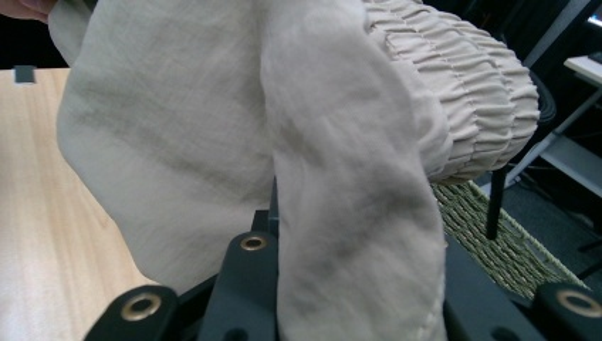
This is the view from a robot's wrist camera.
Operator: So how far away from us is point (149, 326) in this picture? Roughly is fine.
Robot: 6 centimetres or so.
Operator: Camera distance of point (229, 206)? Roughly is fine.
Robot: It's about 12 centimetres away.
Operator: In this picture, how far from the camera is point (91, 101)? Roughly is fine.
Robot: Depth: 11 centimetres.
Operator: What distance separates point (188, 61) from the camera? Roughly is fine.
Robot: Roughly 10 centimetres from the viewpoint.
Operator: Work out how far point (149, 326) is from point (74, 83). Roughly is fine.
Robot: Approximately 10 centimetres.
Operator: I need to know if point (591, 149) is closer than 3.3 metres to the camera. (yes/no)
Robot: Yes.
